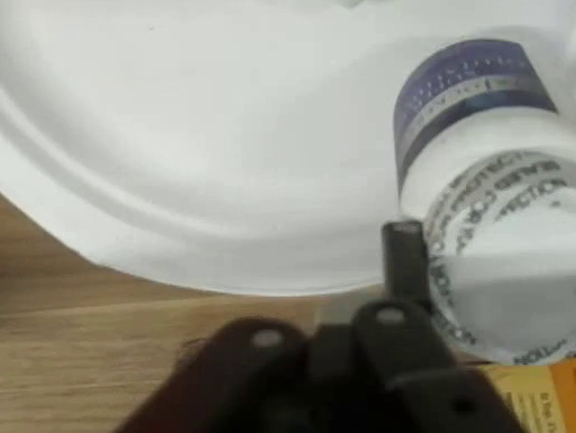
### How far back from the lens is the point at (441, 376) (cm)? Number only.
10.2

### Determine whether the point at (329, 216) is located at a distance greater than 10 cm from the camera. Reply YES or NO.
YES

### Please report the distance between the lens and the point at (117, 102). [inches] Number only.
10.3

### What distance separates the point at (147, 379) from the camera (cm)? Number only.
32.4

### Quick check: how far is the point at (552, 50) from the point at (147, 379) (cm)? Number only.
19.3

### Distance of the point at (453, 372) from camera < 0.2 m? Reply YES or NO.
YES

